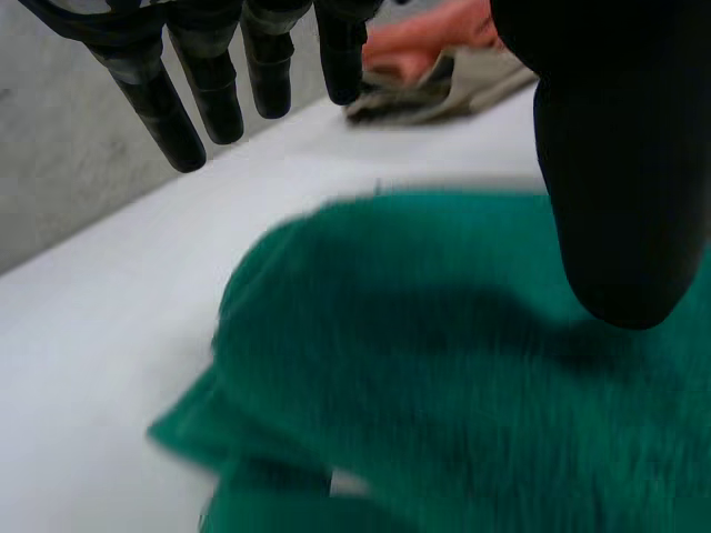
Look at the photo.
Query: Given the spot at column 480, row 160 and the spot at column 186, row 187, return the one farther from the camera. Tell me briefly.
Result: the spot at column 186, row 187
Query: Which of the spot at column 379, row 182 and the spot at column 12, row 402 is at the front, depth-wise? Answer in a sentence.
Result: The spot at column 12, row 402 is nearer the lens.
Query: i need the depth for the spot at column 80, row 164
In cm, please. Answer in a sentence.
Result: The depth is 53.4cm.
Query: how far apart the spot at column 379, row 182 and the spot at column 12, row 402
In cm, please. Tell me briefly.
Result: About 30.5cm, straight-line.
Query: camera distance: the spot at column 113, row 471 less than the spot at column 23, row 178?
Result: Yes
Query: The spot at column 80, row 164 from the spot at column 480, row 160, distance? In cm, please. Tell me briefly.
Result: Approximately 47.8cm.
